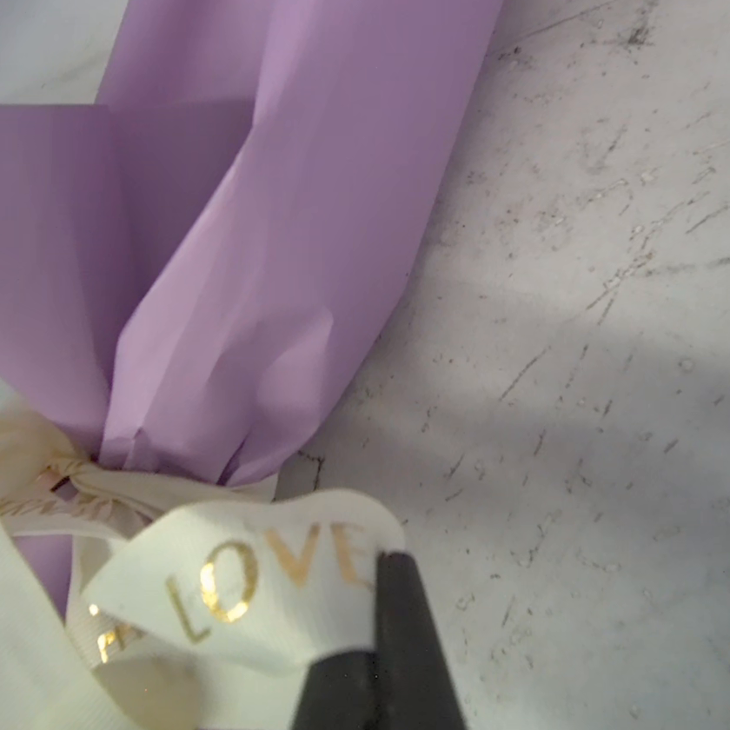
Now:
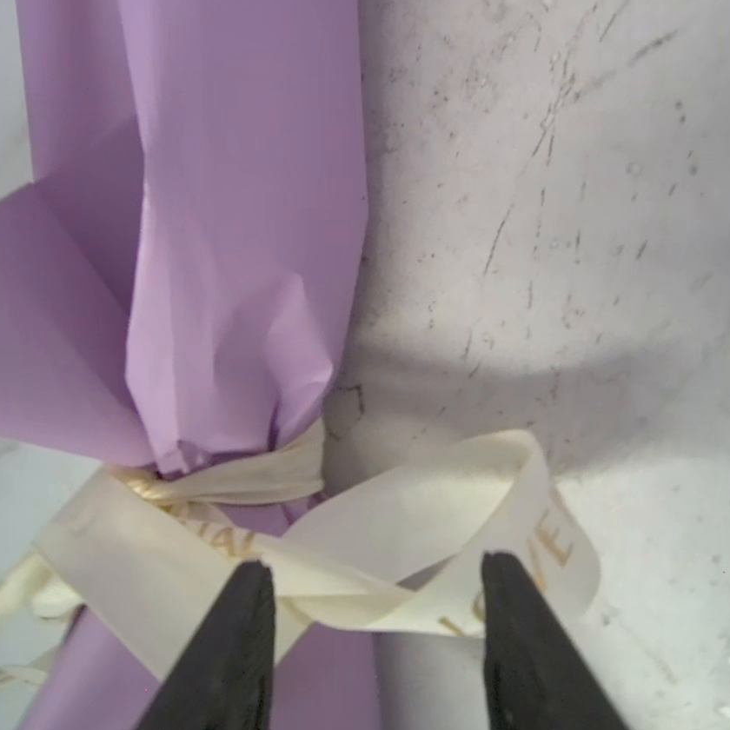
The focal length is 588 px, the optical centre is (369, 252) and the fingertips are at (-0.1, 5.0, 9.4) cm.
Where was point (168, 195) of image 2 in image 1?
[254, 175]
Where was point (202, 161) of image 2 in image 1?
[301, 160]
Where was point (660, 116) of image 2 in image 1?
[726, 325]
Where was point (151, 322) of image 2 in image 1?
[175, 295]
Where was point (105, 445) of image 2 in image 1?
[63, 398]
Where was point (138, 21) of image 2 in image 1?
[294, 5]
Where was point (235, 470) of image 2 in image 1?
[176, 489]
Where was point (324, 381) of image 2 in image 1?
[303, 437]
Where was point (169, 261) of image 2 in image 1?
[223, 241]
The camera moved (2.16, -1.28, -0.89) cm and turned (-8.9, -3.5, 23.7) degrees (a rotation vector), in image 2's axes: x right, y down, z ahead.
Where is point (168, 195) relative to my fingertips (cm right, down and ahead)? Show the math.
In image 1: (254, 175)
Lens distortion: small
With the camera's turn undone = (254, 175) rotated by (8.9, 3.5, -23.7) degrees = (247, 131)
Disparity in x = 247 - 168 = 79 px
Pixels from centre = 247 - 369 = -122 px
Depth = (focal length * move right - pixels from centre * move ahead) / disparity = (588 * 2.16 - (-122) * (-0.89)) / 79 = (1270.08 - 108.58) / 79 = 1161.5 / 79 = 14.7 cm
Right of the camera = (x - centre x) * depth / focal length = (168 - 369) * 14.7 / 588 = -5.0 cm
Down from the camera = (y - centre y) * depth / focal length = (195 - 252) * 14.7 / 588 = -1.4 cm
Offset = (right, down, depth) - fingertips = (-5.0, -1.4, 14.7) - (-0.1, 5.0, 9.4) = (-4.9, -6.4, 5.3) cm
Between the fingers? no
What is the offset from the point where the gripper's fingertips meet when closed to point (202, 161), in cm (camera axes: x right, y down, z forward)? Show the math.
In image 1: (301, 160)
Lens distortion: small
With the camera's turn undone = (301, 160) rotated by (8.9, 3.5, -23.7) degrees = (284, 96)
Disparity in x = 284 - 202 = 82 px
Pixels from centre = 284 - 369 = -85 px
Depth = (focal length * move right - pixels from centre * move ahead) / disparity = (588 * 2.16 - (-85) * (-0.89)) / 82 = (1270.08 - 75.65) / 82 = 1194.43 / 82 = 14.6 cm
Right of the camera = (x - centre x) * depth / focal length = (202 - 369) * 14.6 / 588 = -4.1 cm
Down from the camera = (y - centre y) * depth / focal length = (161 - 252) * 14.6 / 588 = -2.3 cm
Offset = (right, down, depth) - fingertips = (-4.1, -2.3, 14.6) - (-0.1, 5.0, 9.4) = (-4.0, -7.3, 5.2) cm
Between the fingers? no
